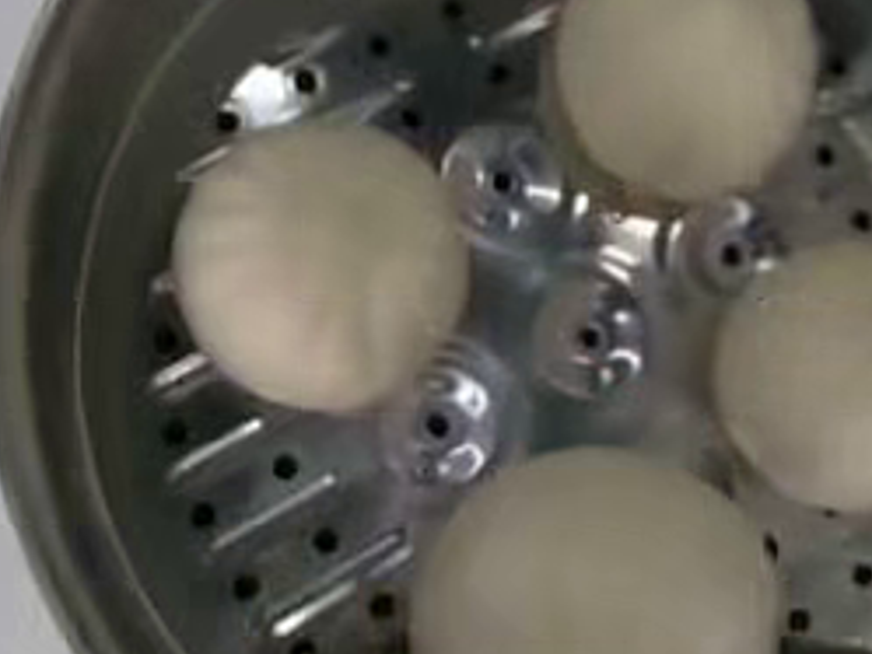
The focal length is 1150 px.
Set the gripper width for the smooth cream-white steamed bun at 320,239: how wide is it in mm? 70
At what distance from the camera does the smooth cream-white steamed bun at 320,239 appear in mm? 272
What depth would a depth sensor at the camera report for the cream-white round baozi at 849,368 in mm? 299
